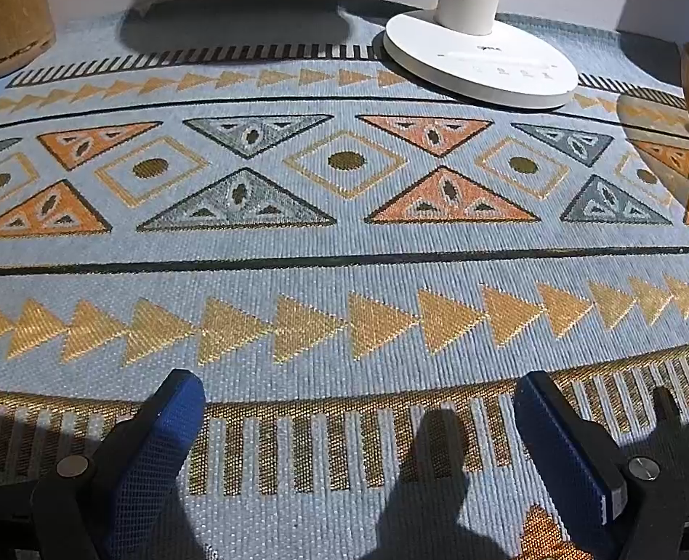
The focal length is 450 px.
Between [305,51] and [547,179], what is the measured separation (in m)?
0.194

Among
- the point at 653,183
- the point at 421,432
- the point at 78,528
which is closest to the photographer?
the point at 78,528

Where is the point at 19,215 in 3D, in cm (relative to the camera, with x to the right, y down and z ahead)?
(-16.1, -2.9, 17.7)

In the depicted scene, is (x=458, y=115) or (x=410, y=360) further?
(x=458, y=115)

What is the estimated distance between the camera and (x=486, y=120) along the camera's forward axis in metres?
0.254

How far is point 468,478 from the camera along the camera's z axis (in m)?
0.125

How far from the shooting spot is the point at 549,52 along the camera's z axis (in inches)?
12.08

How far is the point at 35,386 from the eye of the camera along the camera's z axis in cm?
12.8

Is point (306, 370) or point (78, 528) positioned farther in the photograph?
point (306, 370)

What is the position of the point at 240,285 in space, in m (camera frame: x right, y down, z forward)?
(-0.039, 0.002, 0.164)

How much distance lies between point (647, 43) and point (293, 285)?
50.2 cm

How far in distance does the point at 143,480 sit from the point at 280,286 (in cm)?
9.9

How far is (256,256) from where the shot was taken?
0.570 feet

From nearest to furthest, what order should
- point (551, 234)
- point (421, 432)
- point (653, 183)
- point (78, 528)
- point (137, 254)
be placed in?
point (78, 528) → point (421, 432) → point (137, 254) → point (551, 234) → point (653, 183)

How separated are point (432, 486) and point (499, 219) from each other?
12.6cm

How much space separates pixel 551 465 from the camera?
85 millimetres

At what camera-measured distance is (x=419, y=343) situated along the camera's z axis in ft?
0.507

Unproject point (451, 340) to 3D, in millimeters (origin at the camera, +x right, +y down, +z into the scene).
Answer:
(38, 22, 156)

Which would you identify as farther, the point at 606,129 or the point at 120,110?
the point at 606,129

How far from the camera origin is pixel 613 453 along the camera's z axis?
2.81 inches

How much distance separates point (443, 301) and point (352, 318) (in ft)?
0.118

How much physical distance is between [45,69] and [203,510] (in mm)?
353

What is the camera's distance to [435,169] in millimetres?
217
